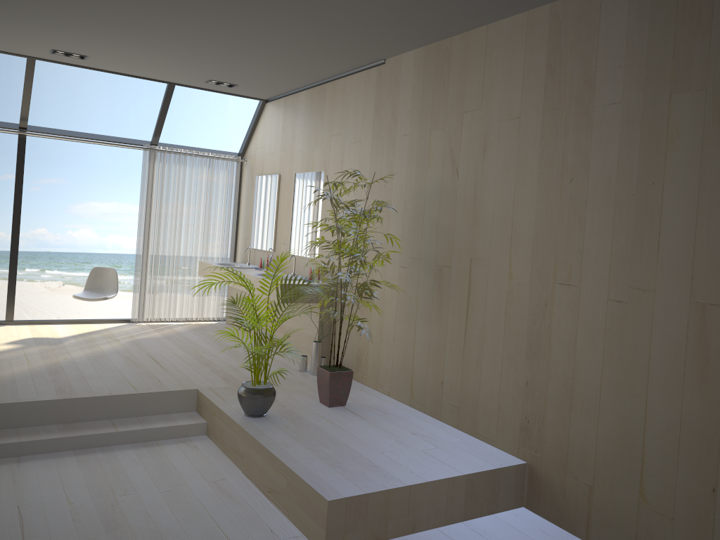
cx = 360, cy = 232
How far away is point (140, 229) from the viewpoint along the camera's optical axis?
7.26 metres

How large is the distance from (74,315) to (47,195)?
3193mm

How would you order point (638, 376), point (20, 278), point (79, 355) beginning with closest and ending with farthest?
point (638, 376) < point (79, 355) < point (20, 278)

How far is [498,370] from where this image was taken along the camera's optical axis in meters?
3.94

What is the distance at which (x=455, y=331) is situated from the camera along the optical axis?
14.2ft

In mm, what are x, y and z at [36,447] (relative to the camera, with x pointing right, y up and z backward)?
(-2043, -1359, -3935)

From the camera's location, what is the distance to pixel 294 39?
490cm

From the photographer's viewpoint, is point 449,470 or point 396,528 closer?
point 396,528

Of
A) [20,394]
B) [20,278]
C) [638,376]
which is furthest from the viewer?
[20,278]

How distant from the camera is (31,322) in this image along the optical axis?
6.79m

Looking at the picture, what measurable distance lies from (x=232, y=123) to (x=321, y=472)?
50.3 ft

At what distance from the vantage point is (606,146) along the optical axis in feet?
11.0

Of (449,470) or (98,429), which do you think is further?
(98,429)

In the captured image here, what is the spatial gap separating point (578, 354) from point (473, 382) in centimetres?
89

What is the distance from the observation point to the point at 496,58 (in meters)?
4.12

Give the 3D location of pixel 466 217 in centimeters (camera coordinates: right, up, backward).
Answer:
(73, 10, -428)

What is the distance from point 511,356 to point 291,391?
186cm

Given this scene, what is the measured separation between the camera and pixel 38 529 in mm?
3035

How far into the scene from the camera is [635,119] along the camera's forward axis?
10.6ft

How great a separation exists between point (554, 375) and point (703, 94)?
1676mm

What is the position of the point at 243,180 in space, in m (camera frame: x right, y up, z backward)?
(-1.48, 0.66, -7.91)

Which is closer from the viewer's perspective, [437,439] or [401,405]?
[437,439]

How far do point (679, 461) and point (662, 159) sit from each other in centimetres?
145
